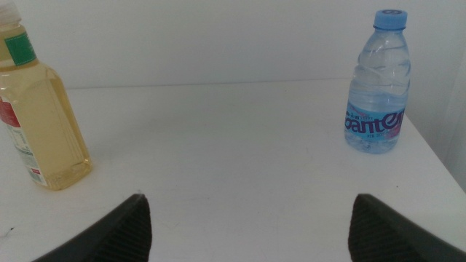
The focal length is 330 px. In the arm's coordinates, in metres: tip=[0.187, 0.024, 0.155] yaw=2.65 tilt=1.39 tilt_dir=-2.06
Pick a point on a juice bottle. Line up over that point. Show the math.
Juice bottle: pixel (37, 124)
Where the gripper would land: below the picture
Error right in the picture ~ -0.211 m
Error up in the picture ~ 0.209 m
Picture right, in the arm's axes = (cos(yaw), sin(yaw)) = (cos(2.65), sin(2.65)) = (-0.882, 0.472)
Picture up, in the arm's axes = (-sin(yaw), cos(yaw)) = (-0.472, -0.882)
Move = error right * picture right + error up * picture up = -0.211 * (-0.882, 0.472) + 0.209 * (-0.472, -0.882) = (0.087, -0.284) m
Goal = tip + move = (0.187, 0.024) + (0.087, -0.284) = (0.274, -0.260) m
Length of the move = sqrt(0.087**2 + (-0.284)**2) = 0.297 m
Lined up already (within 0.02 m)? 0.297 >= 0.02, so no
